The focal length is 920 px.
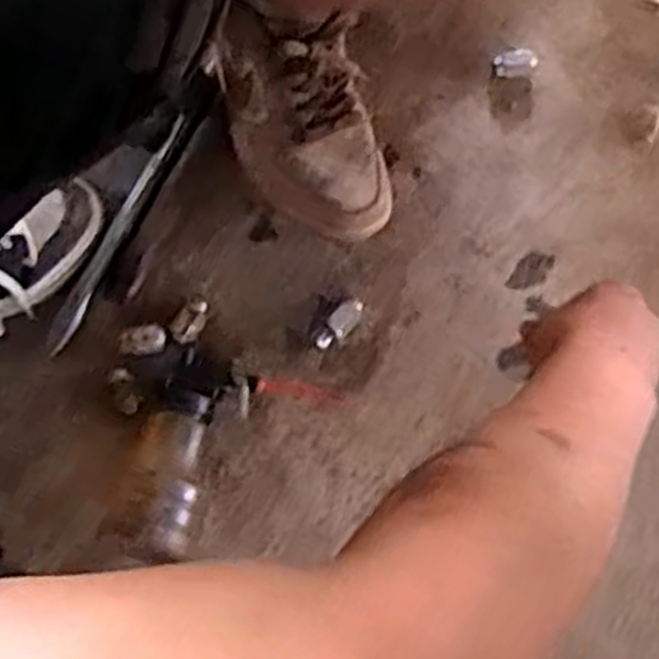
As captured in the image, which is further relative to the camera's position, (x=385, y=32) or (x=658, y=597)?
(x=385, y=32)

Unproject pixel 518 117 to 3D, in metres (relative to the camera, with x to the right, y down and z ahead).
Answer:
(0.161, -0.181, 0.772)

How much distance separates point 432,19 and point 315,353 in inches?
12.03

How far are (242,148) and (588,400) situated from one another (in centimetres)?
41.7

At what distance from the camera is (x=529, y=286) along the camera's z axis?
738 millimetres

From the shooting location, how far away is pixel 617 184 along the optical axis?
753 mm

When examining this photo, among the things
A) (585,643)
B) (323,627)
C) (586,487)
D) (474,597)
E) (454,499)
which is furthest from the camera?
(585,643)

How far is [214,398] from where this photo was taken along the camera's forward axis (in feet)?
2.34

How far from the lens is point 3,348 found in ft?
2.39

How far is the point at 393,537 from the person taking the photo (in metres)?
0.30

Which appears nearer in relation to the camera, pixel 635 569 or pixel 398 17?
pixel 635 569

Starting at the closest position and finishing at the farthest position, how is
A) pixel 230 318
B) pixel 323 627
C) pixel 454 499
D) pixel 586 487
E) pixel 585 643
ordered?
pixel 323 627
pixel 454 499
pixel 586 487
pixel 585 643
pixel 230 318

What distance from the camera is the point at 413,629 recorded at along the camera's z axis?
267 mm

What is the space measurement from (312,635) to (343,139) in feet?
1.66

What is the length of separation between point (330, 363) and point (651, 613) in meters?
0.30

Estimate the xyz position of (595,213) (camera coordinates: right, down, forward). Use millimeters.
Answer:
(220, -96, 750)

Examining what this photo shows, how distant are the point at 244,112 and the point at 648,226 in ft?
1.12

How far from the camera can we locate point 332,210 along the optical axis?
2.357 ft

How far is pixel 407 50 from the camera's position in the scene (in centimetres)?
77.7

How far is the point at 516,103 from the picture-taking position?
0.77 m

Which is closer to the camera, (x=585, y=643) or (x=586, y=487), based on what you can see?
(x=586, y=487)

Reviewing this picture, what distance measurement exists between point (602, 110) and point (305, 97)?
264 millimetres

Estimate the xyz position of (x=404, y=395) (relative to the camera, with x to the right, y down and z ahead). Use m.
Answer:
(0.059, 0.051, 0.719)
